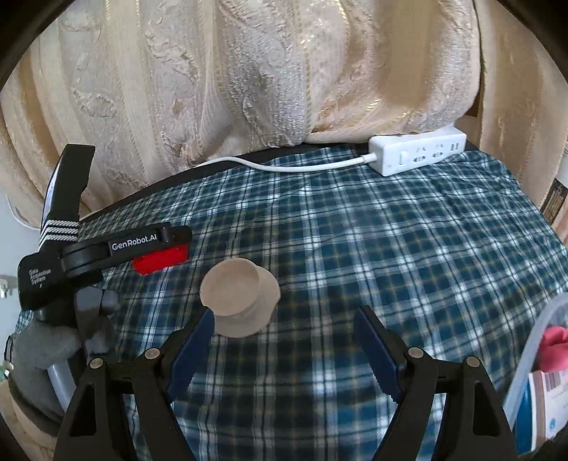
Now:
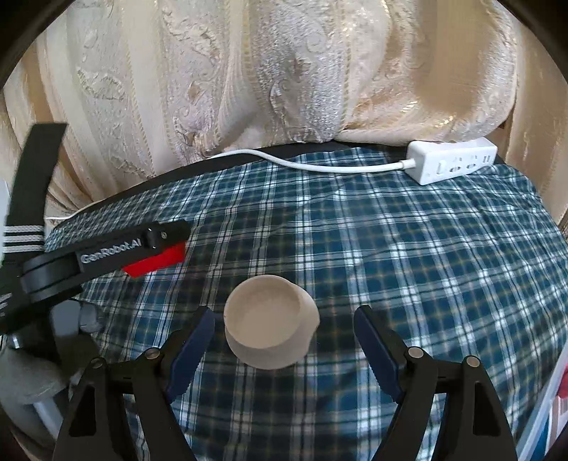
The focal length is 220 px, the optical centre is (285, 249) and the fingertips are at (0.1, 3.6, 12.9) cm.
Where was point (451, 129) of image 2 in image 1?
[408, 121]
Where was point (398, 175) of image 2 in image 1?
[362, 169]
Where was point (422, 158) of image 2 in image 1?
[381, 151]
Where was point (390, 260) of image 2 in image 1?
[346, 243]
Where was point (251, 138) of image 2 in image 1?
[231, 146]
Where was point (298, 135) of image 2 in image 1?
[271, 141]
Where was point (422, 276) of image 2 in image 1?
[376, 255]
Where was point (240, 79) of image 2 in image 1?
[214, 95]
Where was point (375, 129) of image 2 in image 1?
[341, 129]
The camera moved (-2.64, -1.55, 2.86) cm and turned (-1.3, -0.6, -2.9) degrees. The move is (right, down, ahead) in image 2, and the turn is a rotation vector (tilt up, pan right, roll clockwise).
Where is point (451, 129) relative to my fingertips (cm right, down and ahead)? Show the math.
Same point in image 1: (408, 121)
Lens distortion: too large to triangulate
Depth ≈ 15.4 cm
Right of the camera ≈ 17.5 cm
Down from the camera ≈ -12.7 cm
Offset = (right, down, depth) − fingertips = (17.5, -12.7, 15.4) − (0.1, 3.6, 12.9) = (17.4, -16.3, 2.5) cm
Is that point where the fingertips would close? no
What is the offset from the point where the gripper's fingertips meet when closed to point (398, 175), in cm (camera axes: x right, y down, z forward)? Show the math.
Same point in image 1: (362, 169)
Lens distortion: too large to triangulate
Depth ≈ 22.2 cm
Right of the camera ≈ 13.2 cm
Down from the camera ≈ -8.7 cm
Offset = (right, down, depth) − fingertips = (13.2, -8.7, 22.2) − (0.1, 3.6, 12.9) = (13.1, -12.3, 9.3) cm
Is that point where the fingertips would close? no
